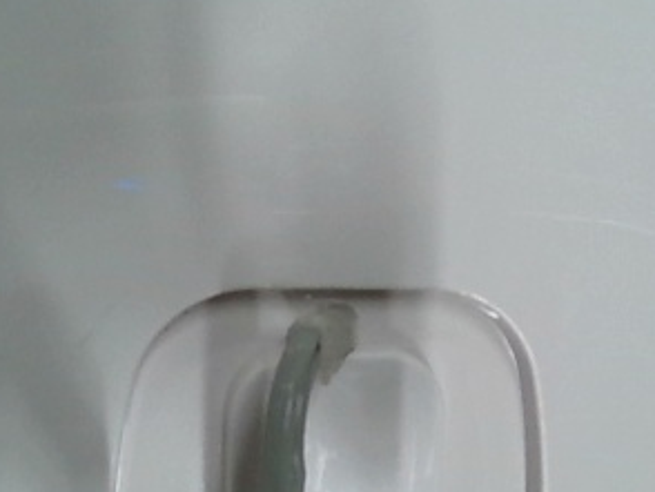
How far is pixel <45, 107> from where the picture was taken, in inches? 6.7 in
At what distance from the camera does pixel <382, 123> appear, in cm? 18.0 cm
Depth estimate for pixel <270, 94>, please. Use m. 0.176 m
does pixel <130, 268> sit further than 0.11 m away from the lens yes
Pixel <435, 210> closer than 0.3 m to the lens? yes
